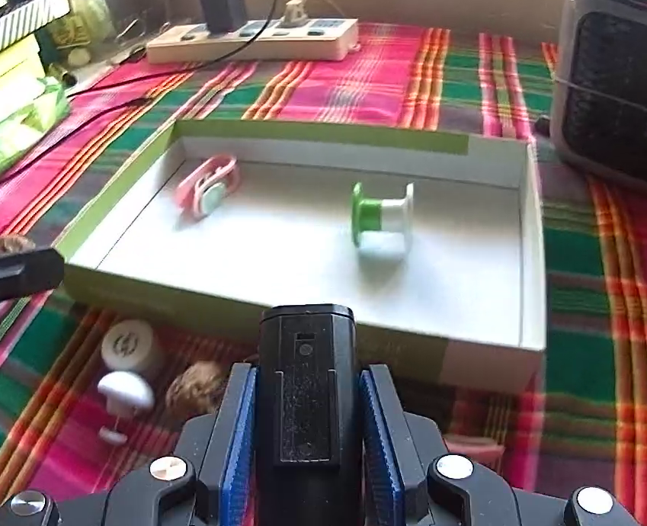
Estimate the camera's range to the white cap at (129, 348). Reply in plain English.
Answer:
I'd say 196 millimeters.
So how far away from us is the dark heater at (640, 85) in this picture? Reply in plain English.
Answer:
219 millimeters from the camera.
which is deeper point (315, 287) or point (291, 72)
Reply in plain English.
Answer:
I'd go with point (291, 72).
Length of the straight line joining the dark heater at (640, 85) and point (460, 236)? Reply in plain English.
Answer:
My estimate is 149 millimeters.
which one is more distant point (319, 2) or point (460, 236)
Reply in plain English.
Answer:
Point (319, 2), it's more distant.
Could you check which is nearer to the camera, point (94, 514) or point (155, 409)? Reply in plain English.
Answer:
Should be point (94, 514).
